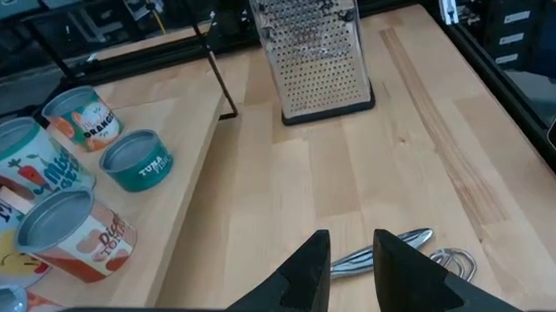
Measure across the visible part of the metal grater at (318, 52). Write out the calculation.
Actual size ≈ 10.7 cm
Endpoints: (269, 63), (359, 43)
Apparent size = √((359 - 269)² + (63 - 43)²) = 92 px
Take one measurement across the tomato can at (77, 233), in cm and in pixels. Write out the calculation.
Actual size ≈ 6.1 cm
Endpoints: (62, 268), (94, 198)
Apparent size = √((94 - 62)² + (268 - 198)²) = 77 px
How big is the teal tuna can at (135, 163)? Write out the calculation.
Actual size ≈ 6.0 cm
Endpoints: (113, 179), (162, 144)
Apparent size = √((162 - 113)² + (179 - 144)²) = 60 px
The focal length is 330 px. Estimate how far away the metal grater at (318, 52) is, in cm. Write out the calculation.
Distance = focal length · actual size / apparent size = 330 · 10.7 / 92 = 38.4 cm
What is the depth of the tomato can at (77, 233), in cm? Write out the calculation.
Distance = focal length · actual size / apparent size = 330 · 6.1 / 77 = 26.1 cm
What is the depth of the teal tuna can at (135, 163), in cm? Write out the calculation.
Distance = focal length · actual size / apparent size = 330 · 6.0 / 60 = 33.0 cm
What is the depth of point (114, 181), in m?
0.37
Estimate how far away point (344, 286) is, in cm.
28.1
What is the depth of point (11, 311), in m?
0.21
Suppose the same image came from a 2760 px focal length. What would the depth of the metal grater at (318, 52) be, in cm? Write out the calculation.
Distance = focal length · actual size / apparent size = 2760 · 10.7 / 92 = 321.0 cm
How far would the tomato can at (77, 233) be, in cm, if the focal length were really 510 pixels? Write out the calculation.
Distance = focal length · actual size / apparent size = 510 · 6.1 / 77 = 40.4 cm
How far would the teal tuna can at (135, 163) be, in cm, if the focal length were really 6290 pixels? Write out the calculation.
Distance = focal length · actual size / apparent size = 6290 · 6.0 / 60 = 629.0 cm
